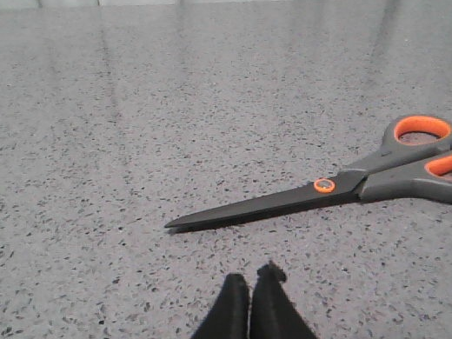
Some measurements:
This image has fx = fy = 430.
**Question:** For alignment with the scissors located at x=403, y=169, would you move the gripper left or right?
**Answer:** I'd say right.

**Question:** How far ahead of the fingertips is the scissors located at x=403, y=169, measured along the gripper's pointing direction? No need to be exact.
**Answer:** Still 12 centimetres.

